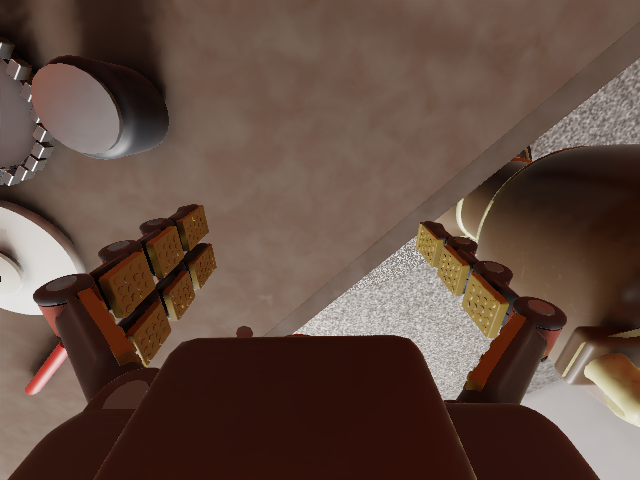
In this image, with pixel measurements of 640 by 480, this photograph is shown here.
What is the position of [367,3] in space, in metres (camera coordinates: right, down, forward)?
(0.050, -0.250, 0.276)

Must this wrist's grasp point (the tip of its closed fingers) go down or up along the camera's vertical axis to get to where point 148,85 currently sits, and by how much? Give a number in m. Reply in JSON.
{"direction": "up", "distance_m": 0.169}

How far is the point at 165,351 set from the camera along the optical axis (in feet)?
1.657

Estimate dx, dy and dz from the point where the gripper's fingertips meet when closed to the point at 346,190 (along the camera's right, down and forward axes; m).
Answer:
(0.041, -0.067, 0.197)

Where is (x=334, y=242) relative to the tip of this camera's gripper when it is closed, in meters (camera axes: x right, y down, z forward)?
(0.026, 0.007, 0.234)

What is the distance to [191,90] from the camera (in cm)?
30.9

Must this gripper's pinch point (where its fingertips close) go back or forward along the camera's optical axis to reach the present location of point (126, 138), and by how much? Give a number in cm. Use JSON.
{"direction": "forward", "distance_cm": 9.5}

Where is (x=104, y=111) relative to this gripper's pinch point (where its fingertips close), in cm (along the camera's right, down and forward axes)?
(-19.6, -11.6, 7.3)

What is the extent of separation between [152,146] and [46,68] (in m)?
0.103

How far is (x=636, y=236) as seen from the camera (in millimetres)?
314

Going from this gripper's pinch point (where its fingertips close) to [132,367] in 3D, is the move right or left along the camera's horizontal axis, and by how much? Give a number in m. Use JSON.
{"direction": "left", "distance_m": 0.041}

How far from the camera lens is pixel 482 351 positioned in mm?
1639

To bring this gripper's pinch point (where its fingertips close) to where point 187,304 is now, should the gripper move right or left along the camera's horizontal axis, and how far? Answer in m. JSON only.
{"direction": "left", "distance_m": 0.067}

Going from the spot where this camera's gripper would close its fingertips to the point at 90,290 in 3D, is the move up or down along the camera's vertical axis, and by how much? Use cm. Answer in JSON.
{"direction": "down", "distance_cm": 1.9}

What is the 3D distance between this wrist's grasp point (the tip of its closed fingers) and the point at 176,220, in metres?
0.078

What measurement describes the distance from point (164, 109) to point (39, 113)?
0.352 feet

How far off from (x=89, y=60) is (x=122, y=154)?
82 millimetres

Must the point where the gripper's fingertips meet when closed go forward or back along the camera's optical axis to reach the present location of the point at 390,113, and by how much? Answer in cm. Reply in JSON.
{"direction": "forward", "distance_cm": 15.4}

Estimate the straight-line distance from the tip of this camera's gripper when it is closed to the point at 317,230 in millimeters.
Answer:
225

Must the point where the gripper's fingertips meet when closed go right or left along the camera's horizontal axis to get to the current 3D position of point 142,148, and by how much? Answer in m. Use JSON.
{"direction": "left", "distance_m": 0.199}
